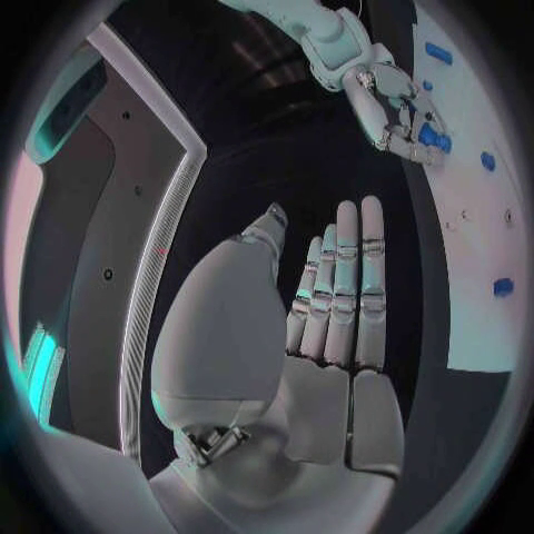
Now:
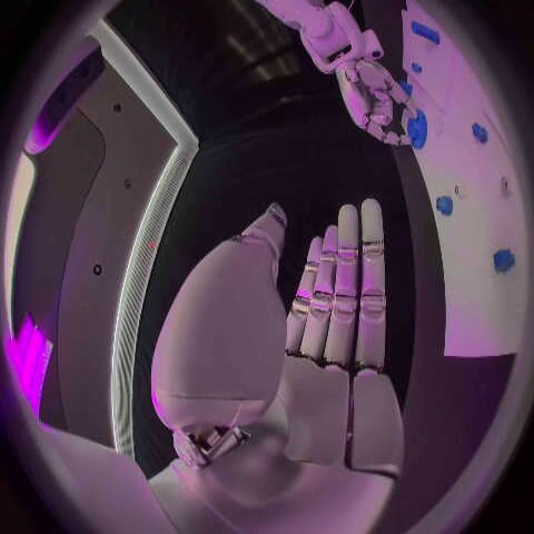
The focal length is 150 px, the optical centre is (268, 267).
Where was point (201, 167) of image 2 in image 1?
[210, 174]
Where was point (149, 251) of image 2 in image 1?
[159, 257]
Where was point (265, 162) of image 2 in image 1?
[274, 170]
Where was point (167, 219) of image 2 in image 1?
[177, 226]
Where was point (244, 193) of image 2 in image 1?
[254, 201]
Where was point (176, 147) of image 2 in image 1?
[185, 154]
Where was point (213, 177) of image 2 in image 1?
[222, 184]
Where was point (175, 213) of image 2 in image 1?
[184, 219]
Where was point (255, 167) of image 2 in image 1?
[264, 175]
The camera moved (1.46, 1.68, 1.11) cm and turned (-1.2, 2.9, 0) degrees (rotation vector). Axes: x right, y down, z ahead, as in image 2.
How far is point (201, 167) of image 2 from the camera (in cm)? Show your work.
In image 1: (210, 174)
Lens distortion: too large to triangulate
Depth by eye ≈ 125.4 cm
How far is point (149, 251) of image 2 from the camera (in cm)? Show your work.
In image 1: (159, 257)
Lens distortion: too large to triangulate
Depth by eye ≈ 109.7 cm
